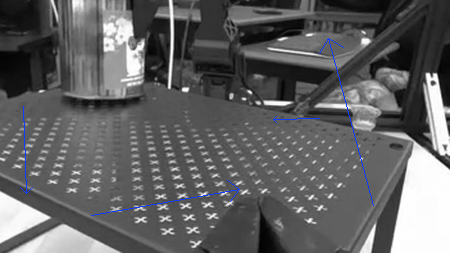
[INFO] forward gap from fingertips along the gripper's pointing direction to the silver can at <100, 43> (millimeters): 250
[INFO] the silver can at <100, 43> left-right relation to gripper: left
